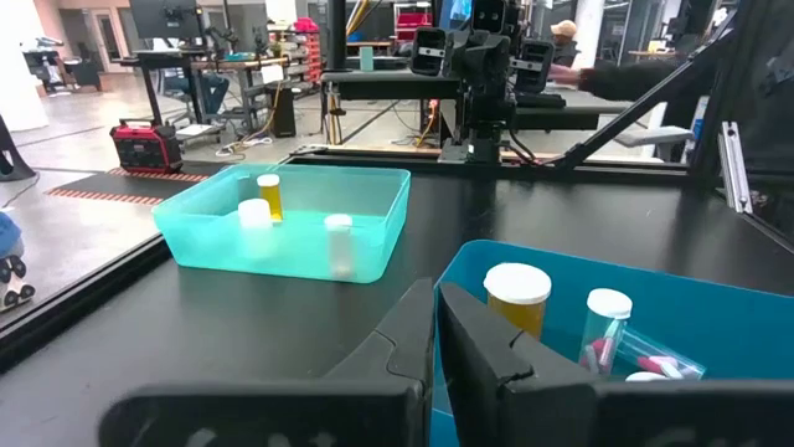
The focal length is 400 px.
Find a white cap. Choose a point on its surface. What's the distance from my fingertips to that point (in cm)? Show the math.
Where the fingertips would meet: pixel (437, 297), depth ≈ 11.0 cm
White cap: pixel (516, 283), depth ≈ 28.4 cm
Ahead = object depth - fingertip depth = 28.4 - 11.0 = 17.4 cm
Right of the fingertips ≈ 7.2 cm
Down from the fingertips ≈ 2.1 cm
Straight-line distance = √(ahead² + right² + down²) = √(17.4² + 7.2² + 2.1²) = 18.9 cm
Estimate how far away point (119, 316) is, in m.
0.387
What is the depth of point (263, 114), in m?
3.658
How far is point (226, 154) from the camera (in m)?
3.139
